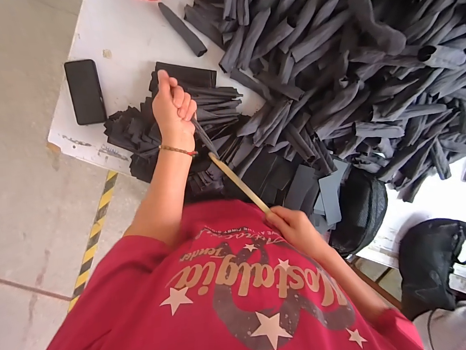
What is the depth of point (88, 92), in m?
0.59
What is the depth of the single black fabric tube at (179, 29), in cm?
57.8
